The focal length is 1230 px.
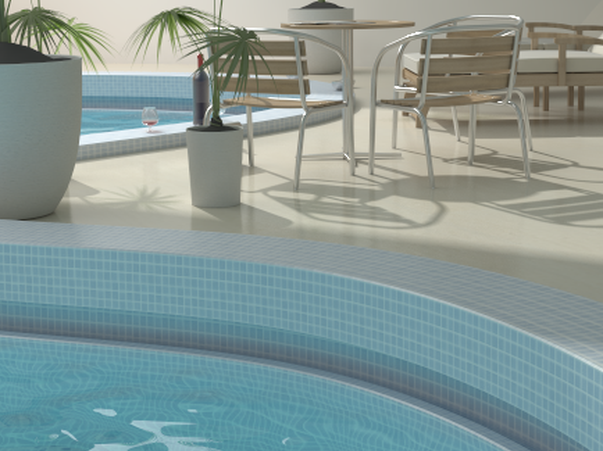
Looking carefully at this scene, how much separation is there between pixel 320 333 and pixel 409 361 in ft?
1.14

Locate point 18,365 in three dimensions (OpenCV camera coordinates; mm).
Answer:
(-904, 447, 3956)

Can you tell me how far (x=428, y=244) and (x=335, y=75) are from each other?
761cm

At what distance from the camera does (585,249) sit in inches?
173

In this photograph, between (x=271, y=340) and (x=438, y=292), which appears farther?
(x=271, y=340)

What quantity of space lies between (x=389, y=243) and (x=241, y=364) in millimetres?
826

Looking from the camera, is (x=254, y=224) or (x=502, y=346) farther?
(x=254, y=224)

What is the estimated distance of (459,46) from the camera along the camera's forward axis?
18.6 ft

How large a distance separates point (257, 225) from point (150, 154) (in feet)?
6.80

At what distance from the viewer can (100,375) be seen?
3.86m

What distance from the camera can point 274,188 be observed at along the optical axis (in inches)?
223

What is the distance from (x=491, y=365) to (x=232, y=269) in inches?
39.1

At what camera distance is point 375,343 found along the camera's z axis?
12.0ft

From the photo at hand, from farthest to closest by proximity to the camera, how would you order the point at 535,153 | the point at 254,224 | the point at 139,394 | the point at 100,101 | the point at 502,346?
the point at 100,101
the point at 535,153
the point at 254,224
the point at 139,394
the point at 502,346

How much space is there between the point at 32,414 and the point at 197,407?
0.47 metres

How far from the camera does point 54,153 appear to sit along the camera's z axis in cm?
488

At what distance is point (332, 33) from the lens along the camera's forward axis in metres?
11.9

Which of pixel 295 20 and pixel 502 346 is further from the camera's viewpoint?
pixel 295 20

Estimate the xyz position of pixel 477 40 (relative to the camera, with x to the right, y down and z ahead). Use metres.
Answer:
(0.81, -0.86, 5.69)

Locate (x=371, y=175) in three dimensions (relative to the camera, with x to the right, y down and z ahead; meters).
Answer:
(0.34, -0.24, 6.00)

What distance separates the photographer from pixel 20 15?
553cm

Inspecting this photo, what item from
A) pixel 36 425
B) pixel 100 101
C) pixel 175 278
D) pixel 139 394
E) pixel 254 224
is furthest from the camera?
pixel 100 101

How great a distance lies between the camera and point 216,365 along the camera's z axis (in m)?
3.95
